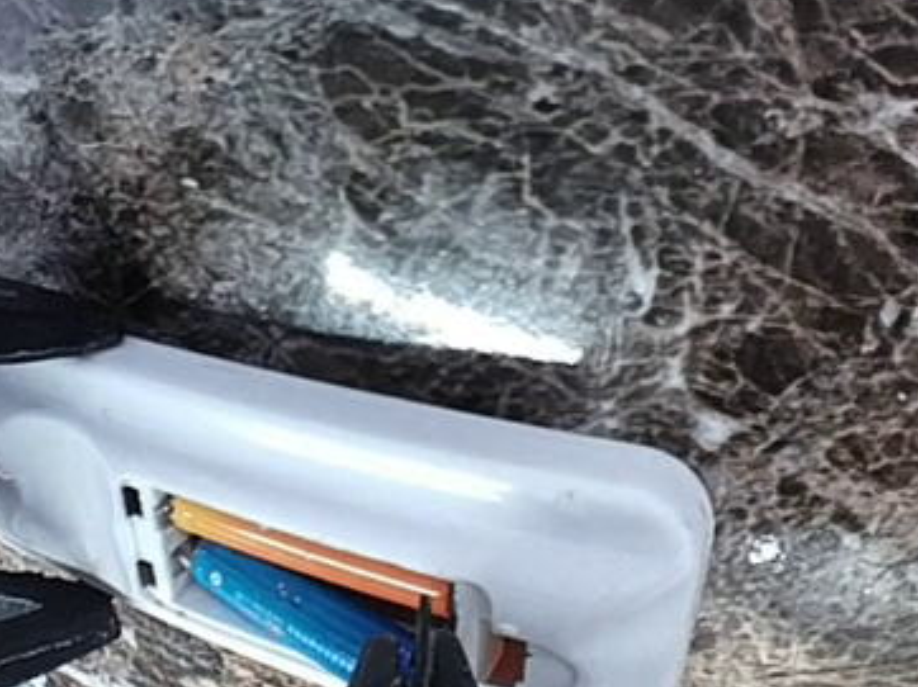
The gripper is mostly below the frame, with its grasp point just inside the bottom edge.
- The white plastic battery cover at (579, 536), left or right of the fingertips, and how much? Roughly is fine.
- right by 19 millimetres
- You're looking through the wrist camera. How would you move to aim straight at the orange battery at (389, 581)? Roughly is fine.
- left by 3 millimetres / up by 3 millimetres
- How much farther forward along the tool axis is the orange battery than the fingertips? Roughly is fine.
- 11 millimetres
